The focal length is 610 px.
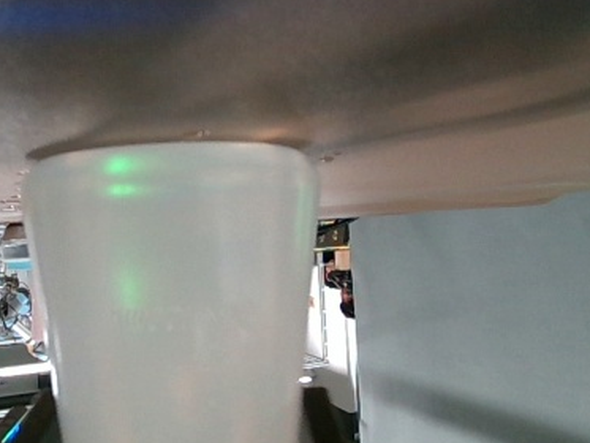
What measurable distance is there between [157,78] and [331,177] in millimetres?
153

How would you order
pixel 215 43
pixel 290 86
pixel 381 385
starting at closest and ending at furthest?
1. pixel 215 43
2. pixel 290 86
3. pixel 381 385

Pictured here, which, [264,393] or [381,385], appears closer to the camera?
[264,393]

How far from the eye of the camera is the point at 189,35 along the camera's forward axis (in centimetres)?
6.1

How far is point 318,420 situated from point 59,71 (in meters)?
0.10

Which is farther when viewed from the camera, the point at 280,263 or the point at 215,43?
the point at 280,263

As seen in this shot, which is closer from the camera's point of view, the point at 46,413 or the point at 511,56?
the point at 511,56

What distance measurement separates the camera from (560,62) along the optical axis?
0.09 meters

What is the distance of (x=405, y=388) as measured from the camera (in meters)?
2.08

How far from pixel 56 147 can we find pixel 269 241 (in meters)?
0.05

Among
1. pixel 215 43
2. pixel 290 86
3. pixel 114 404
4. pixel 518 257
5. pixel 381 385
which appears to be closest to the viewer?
pixel 215 43

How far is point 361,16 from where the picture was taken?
6.1 centimetres

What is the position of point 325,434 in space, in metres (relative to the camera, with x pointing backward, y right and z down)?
(-0.134, 0.006, 0.045)

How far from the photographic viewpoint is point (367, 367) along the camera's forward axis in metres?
2.27

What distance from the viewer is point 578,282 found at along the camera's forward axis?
4.947 feet

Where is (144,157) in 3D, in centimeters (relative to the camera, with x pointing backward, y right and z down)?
(-11.2, -2.8, -1.2)

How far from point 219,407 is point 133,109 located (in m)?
0.06

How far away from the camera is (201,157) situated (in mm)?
114

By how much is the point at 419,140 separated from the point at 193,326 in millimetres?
73

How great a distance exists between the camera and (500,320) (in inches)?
67.48

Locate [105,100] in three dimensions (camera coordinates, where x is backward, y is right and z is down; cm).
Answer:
(-8.4, -2.7, -1.7)

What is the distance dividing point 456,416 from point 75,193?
6.317 ft

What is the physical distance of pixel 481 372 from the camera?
178.3 cm
